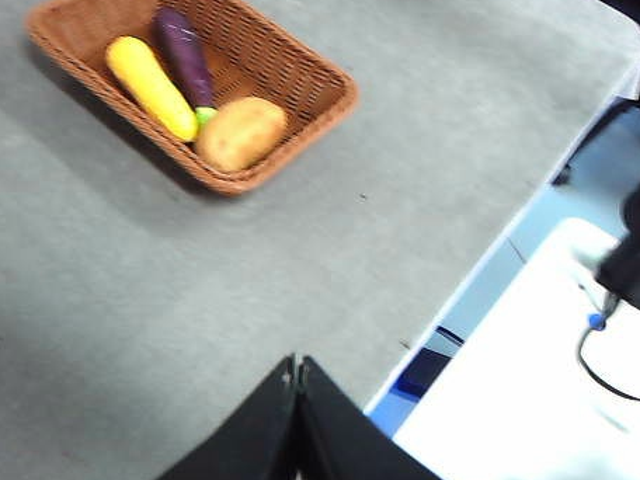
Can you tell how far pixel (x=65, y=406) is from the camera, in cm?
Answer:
I'd estimate 46.6 centimeters.
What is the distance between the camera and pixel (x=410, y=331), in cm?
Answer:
About 55.1 centimeters from the camera.
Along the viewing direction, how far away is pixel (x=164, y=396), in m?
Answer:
Roughly 0.482 meters from the viewpoint.
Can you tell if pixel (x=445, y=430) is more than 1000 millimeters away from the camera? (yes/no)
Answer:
no
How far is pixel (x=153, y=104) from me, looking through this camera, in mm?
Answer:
588 millimeters or so.
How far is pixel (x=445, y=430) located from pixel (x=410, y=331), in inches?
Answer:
It comes to 3.4 inches.
